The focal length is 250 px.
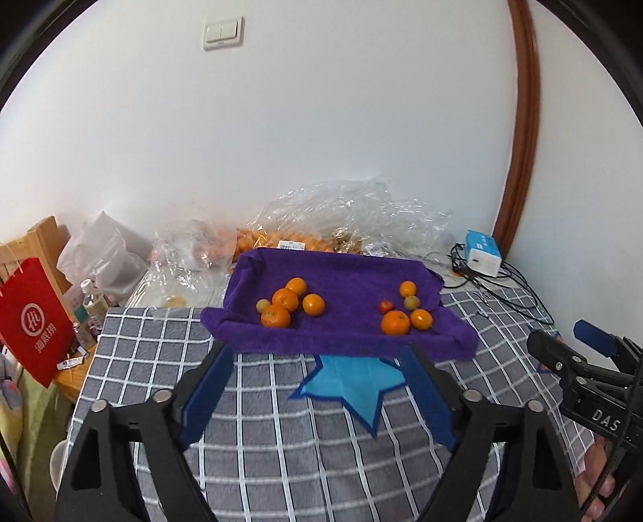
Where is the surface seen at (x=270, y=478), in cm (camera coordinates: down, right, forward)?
(19.7, -4.7, 18.2)

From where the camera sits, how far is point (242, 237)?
0.515 metres

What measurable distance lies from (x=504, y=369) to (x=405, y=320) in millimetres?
192

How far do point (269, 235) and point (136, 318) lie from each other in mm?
315

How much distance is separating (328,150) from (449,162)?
31.8 cm

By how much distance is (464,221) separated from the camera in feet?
2.025

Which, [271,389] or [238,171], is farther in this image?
[238,171]

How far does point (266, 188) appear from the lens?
0.536 m

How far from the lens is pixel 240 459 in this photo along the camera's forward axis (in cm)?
19.6

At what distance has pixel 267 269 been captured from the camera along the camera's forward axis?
0.459m

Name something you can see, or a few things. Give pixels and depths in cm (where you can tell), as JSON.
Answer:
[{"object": "purple towel", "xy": [346, 281], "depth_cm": 45.7}, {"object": "blue-white box", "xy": [482, 253], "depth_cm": 49.6}, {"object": "red bag", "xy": [32, 321]}]

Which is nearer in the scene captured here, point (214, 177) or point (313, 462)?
point (313, 462)

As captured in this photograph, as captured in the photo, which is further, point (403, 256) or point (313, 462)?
point (403, 256)

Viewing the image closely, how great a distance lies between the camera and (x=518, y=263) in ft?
1.872

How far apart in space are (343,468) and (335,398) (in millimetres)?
90

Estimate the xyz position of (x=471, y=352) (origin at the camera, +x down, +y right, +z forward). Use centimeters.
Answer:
(11.3, 23.5, 31.3)

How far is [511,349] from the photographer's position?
30.7 centimetres

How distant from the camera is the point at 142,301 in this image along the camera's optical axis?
367 mm
